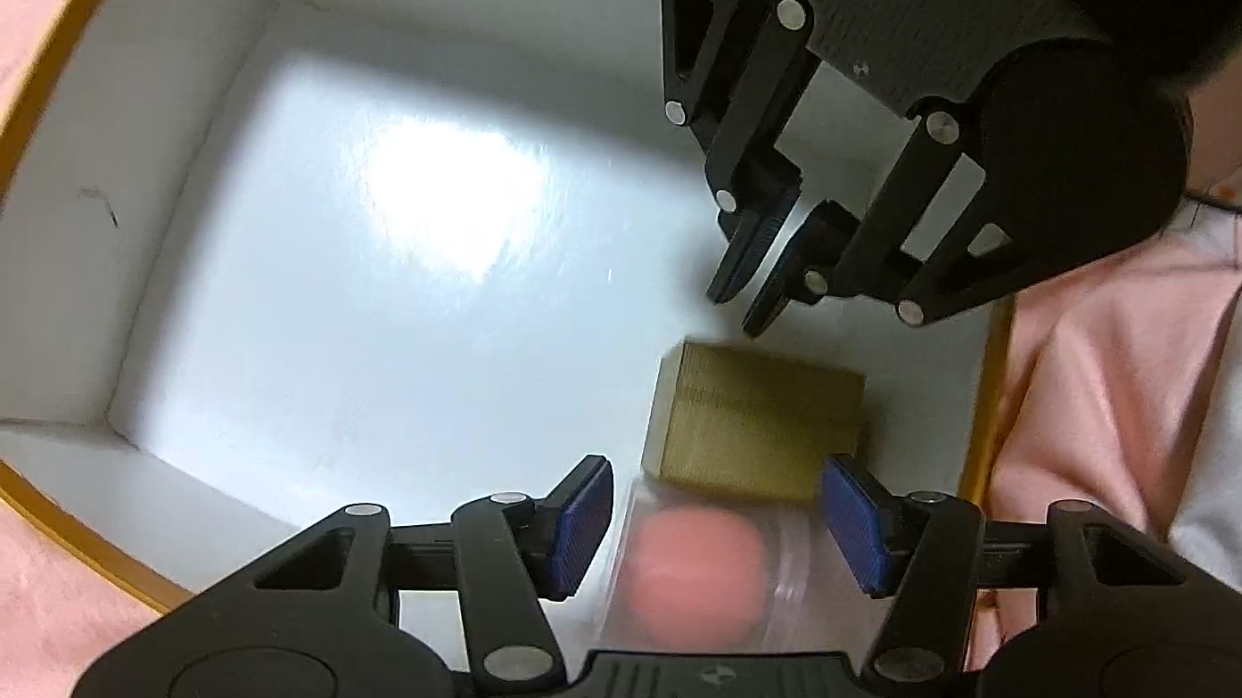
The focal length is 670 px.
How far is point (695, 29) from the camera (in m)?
0.138
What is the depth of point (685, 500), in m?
0.209
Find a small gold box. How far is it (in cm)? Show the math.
Pixel: (740, 422)
Opposite edges: (742, 498), (768, 354)
Apparent span = √((768 − 742)² + (498 − 354)²) = 146 px
Real span ≈ 4.3 cm
Depth = focal length × real span ÷ apparent span = 670 × 4.3 ÷ 146 = 19.7 cm
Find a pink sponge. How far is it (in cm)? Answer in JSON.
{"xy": [695, 563], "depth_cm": 20.1}
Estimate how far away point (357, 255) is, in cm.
21.8
